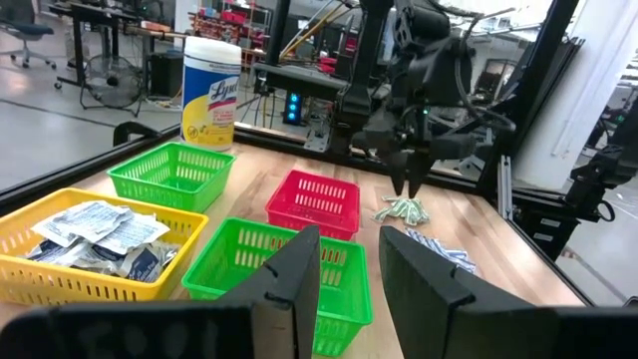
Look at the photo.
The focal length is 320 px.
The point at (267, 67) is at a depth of 1.17 m.
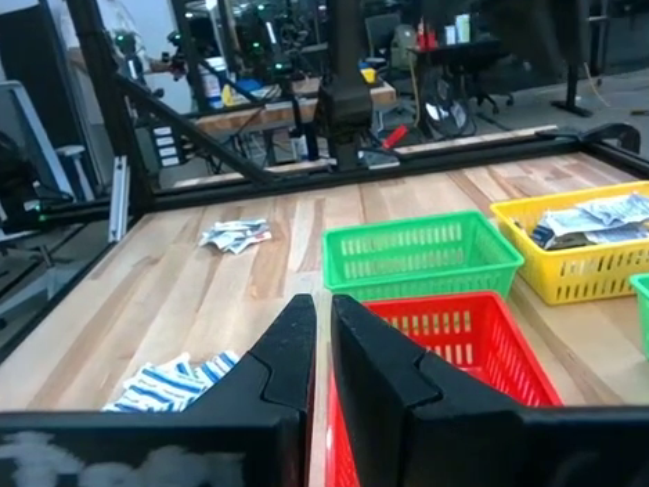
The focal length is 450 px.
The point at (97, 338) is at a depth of 0.42 m.
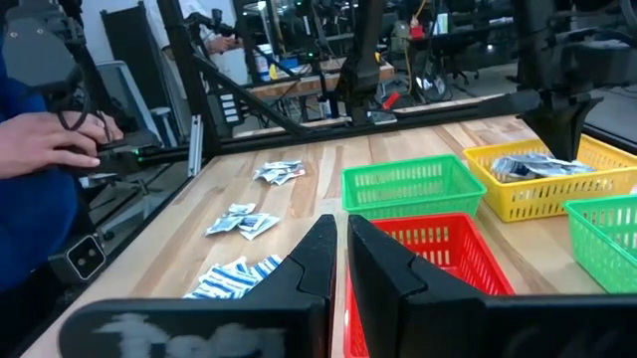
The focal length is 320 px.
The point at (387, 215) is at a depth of 0.34 m.
